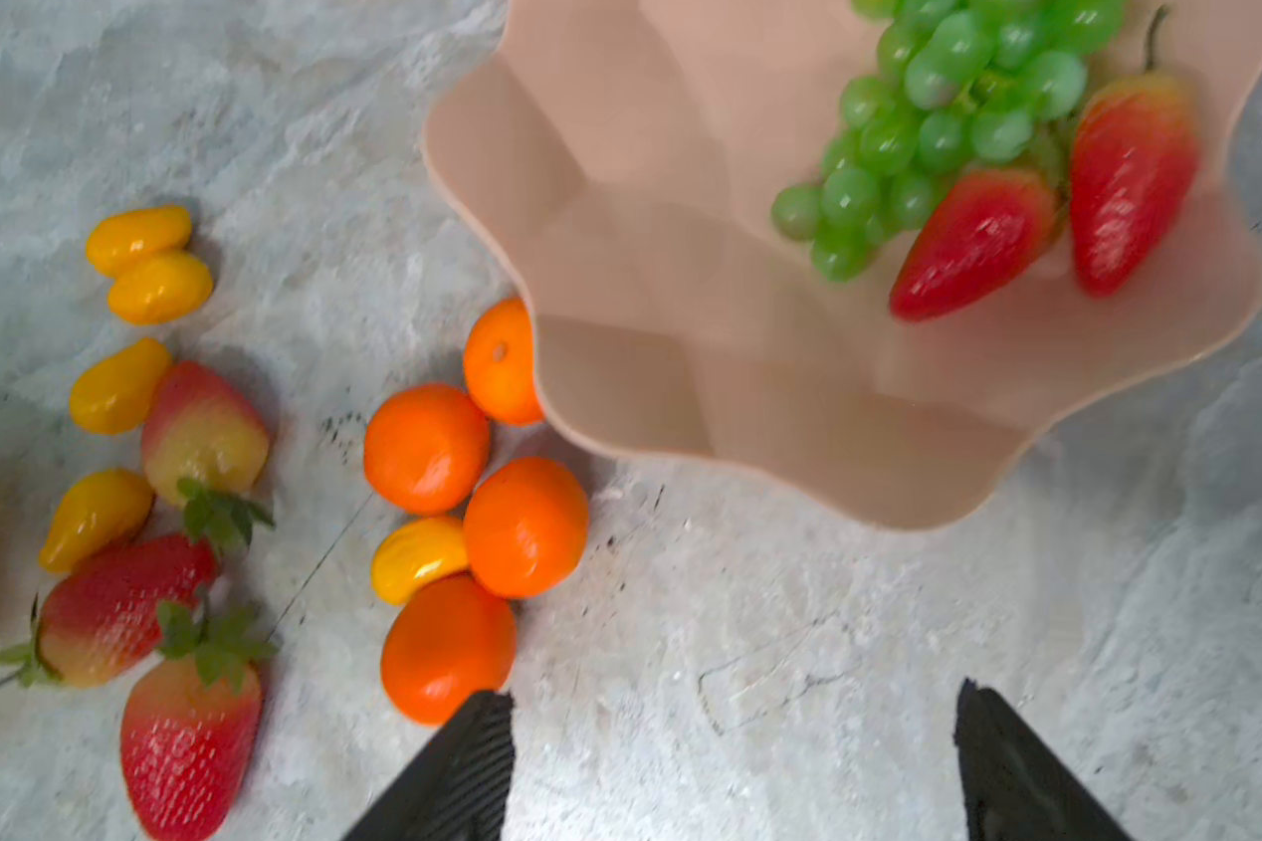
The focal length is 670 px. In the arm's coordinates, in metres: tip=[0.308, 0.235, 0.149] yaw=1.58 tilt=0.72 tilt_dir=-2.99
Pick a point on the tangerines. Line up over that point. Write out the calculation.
Tangerines: at (525, 525)
Spot straight below the gripper: (771, 604)
Offset right in the image ≈ -0.076 m
Offset up in the image ≈ 0.025 m
Image right, in the arm's axes = (cos(yaw), sin(yaw)) = (cos(1.58), sin(1.58)) = (-0.009, 1.000)
Image up, in the arm's axes = (-sin(yaw), cos(yaw)) = (-1.000, -0.009)
Move = offset right × image right + offset up × image up = -0.076 × (-0.009, 1.000) + 0.025 × (-1.000, -0.009) = (-0.024, -0.076) m
New position = tip + move = (0.308, 0.235) + (-0.024, -0.076) = (0.284, 0.159) m
Length of the move = √((-0.024)² + (-0.076)²) = 0.080 m
Lined up to begin with (within 0.02 m)? 0.080 ≥ 0.02, so no
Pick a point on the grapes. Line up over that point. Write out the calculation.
Grapes: at (975, 13)
Spot straight below the gripper: (771, 604)
Offset right in the image ≈ 0.066 m
Offset up in the image ≈ 0.159 m
Image right, in the arm's axes = (cos(yaw), sin(yaw)) = (cos(1.58), sin(1.58)) = (-0.009, 1.000)
Image up, in the arm's axes = (-sin(yaw), cos(yaw)) = (-1.000, -0.009)
Move = offset right × image right + offset up × image up = 0.066 × (-0.009, 1.000) + 0.159 × (-1.000, -0.009) = (-0.160, 0.065) m
New position = tip + move = (0.308, 0.235) + (-0.160, 0.065) = (0.148, 0.300) m
Length of the move = √((-0.160)² + 0.065²) = 0.173 m
Lined up to begin with (within 0.02 m)? 0.173 ≥ 0.02, so no
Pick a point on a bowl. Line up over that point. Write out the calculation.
Bowl: at (654, 67)
Spot straight below the gripper: (771, 604)
Offset right in the image ≈ -0.039 m
Offset up in the image ≈ 0.185 m
Image right, in the arm's axes = (cos(yaw), sin(yaw)) = (cos(1.58), sin(1.58)) = (-0.009, 1.000)
Image up, in the arm's axes = (-sin(yaw), cos(yaw)) = (-1.000, -0.009)
Move = offset right × image right + offset up × image up = -0.039 × (-0.009, 1.000) + 0.185 × (-1.000, -0.009) = (-0.185, -0.041) m
New position = tip + move = (0.308, 0.235) + (-0.185, -0.041) = (0.123, 0.194) m
Length of the move = √((-0.185)² + (-0.041)²) = 0.189 m
Lined up to begin with (within 0.02 m)? 0.189 ≥ 0.02, so no
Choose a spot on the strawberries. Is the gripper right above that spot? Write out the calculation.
Strawberries: at (189, 748)
Spot straight below the gripper: (771, 604)
Offset right in the image ≈ -0.190 m
Offset up in the image ≈ -0.041 m
Image right, in the arm's axes = (cos(yaw), sin(yaw)) = (cos(1.58), sin(1.58)) = (-0.009, 1.000)
Image up, in the arm's axes = (-sin(yaw), cos(yaw)) = (-1.000, -0.009)
Move = offset right × image right + offset up × image up = -0.190 × (-0.009, 1.000) + (-0.041) × (-1.000, -0.009) = (0.043, -0.190) m
New position = tip + move = (0.308, 0.235) + (0.043, -0.190) = (0.351, 0.045) m
Length of the move = √(0.043² + (-0.190)²) = 0.195 m
Lined up (within 0.02 m)? 0.195 ≥ 0.02, so no
